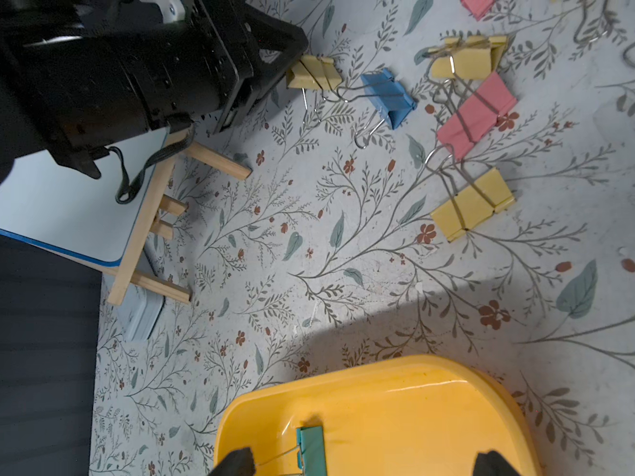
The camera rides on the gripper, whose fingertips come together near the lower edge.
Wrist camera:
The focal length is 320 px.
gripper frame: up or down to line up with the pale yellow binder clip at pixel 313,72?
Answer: Up
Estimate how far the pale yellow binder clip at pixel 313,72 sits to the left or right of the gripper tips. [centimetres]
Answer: Left 5.3 centimetres
